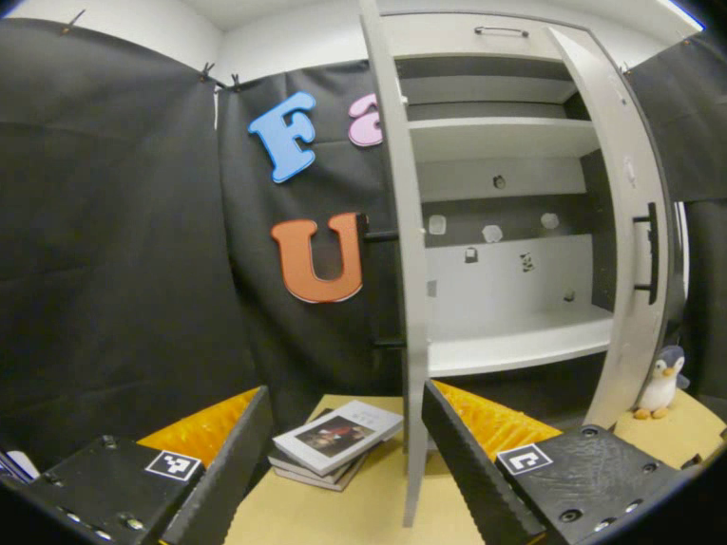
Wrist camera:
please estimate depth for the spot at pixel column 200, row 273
82 centimetres
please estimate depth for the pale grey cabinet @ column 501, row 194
65 centimetres
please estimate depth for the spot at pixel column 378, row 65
18 centimetres
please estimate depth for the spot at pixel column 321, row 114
89 centimetres
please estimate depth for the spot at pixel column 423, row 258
20 centimetres
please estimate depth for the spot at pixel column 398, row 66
43 centimetres
